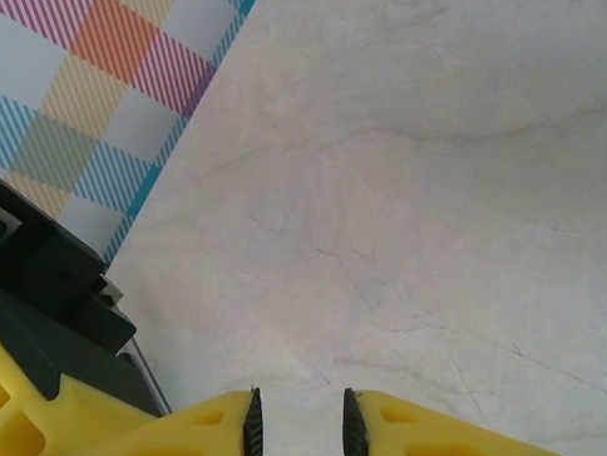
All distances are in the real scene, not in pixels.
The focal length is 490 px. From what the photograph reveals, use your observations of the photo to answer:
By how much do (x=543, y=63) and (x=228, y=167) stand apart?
13.65 inches

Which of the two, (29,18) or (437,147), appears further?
(29,18)

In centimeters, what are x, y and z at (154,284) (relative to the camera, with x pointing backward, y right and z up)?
(-60.5, -18.4, -7.0)

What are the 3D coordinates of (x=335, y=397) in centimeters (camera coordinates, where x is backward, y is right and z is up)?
(-37.6, 2.4, -12.9)

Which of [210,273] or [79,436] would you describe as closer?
[79,436]

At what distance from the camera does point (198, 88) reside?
73.7 cm

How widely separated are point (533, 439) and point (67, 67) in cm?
64.3

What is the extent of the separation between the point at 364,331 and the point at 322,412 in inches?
2.80

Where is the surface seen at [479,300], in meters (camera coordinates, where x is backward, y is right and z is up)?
(-0.325, 0.116, -0.048)

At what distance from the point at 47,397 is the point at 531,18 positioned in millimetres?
398

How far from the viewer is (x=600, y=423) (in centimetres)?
26.1

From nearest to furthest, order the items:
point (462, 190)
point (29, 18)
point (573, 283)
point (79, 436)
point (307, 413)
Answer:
point (79, 436)
point (573, 283)
point (462, 190)
point (307, 413)
point (29, 18)

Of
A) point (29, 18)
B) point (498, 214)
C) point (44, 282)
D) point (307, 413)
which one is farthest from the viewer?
point (29, 18)

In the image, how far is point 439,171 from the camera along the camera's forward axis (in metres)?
0.380

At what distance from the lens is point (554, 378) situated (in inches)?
11.09

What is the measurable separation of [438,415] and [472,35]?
38.9 centimetres

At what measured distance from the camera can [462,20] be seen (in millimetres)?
412

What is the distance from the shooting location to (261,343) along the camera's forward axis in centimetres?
44.9

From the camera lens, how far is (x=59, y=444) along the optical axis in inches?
3.75

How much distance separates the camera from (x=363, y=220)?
414 millimetres

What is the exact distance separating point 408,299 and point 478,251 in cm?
6.1

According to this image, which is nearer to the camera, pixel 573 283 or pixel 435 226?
pixel 573 283

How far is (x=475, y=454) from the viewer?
0.222 feet
